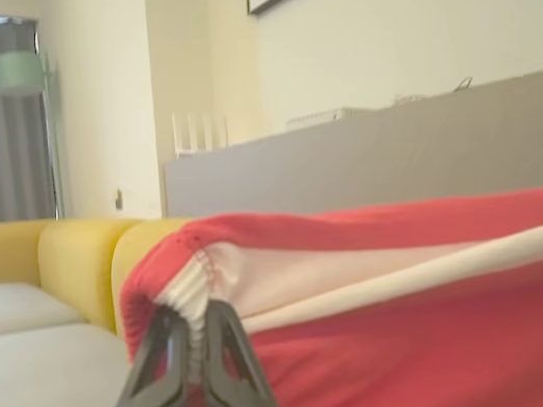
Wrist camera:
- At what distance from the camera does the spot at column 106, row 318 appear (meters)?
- 1.669 m
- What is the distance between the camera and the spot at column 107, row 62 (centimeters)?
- 244.9 cm
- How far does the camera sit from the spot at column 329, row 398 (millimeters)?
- 128 mm
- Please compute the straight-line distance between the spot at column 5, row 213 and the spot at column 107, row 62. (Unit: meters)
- 1.653 m
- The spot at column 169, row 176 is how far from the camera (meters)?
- 1.974 m
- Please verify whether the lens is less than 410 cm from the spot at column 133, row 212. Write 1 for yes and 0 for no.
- 1
